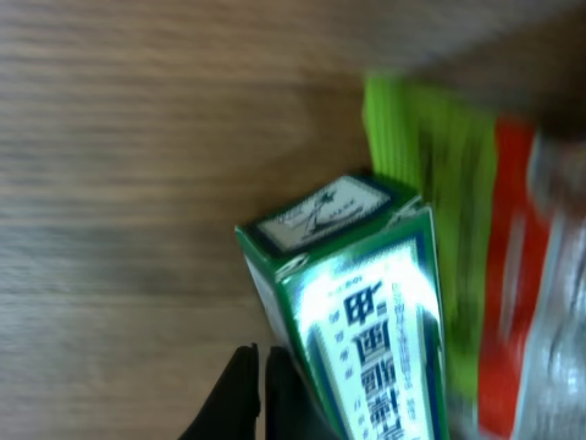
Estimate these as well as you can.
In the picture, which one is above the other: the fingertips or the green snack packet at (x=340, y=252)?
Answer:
the green snack packet at (x=340, y=252)
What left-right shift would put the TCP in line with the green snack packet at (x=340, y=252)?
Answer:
right 0.6in
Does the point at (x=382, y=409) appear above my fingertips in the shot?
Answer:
no
